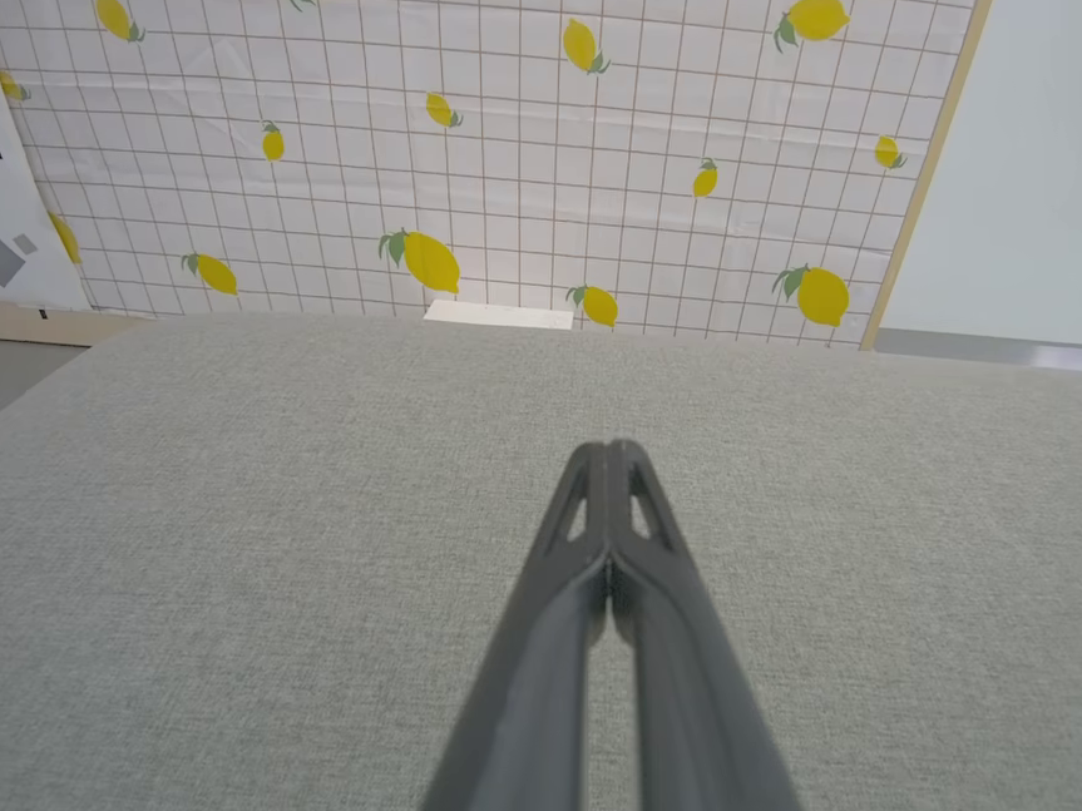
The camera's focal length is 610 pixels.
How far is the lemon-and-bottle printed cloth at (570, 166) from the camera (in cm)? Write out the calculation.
Actual size ≈ 126.2 cm
Edges: (31, 166), (922, 166)
Size in pixels = 922 − 31 = 891 px
Distance from the camera = focal length × actual size / size in pixels = 610 × 126.2 / 891 = 86.4 cm
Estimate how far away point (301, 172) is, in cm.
84.8
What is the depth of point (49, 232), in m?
0.915
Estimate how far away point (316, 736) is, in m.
0.184
